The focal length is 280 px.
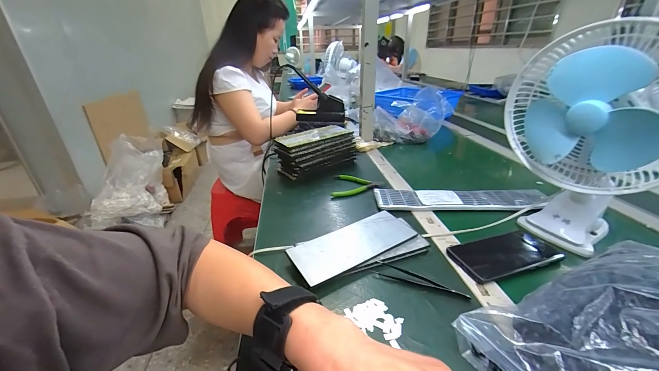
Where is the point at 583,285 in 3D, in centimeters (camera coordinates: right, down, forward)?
(27.2, 10.8, 29.7)

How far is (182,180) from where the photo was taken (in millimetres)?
1914

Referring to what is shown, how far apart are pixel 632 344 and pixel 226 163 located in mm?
1130

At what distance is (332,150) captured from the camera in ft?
2.315

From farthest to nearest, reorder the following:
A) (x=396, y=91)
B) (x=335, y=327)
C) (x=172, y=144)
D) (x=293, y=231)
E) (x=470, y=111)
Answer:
(x=172, y=144) → (x=470, y=111) → (x=396, y=91) → (x=293, y=231) → (x=335, y=327)

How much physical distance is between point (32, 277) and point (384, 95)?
3.886ft

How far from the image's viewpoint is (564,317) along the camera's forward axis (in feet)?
0.887

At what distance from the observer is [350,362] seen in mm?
201

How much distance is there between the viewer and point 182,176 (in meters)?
1.908

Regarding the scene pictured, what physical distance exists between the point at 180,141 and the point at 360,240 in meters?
2.151

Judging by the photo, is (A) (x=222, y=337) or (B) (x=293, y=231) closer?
(B) (x=293, y=231)

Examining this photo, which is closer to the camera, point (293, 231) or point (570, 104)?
point (570, 104)

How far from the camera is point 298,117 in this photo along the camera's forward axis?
837mm

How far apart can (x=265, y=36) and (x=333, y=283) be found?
948 mm

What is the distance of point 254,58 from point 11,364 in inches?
44.62

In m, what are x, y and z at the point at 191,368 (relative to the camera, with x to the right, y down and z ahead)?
(-0.490, 0.652, 0.986)

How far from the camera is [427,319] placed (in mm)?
337

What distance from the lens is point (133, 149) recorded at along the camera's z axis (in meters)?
1.538

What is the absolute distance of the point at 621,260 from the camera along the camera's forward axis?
0.332 m

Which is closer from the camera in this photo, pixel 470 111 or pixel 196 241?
pixel 196 241

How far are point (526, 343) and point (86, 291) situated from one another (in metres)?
0.389

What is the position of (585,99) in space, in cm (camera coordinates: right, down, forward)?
(33.7, -11.2, 36.4)

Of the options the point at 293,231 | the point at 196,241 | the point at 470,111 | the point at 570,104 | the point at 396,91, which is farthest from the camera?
the point at 470,111
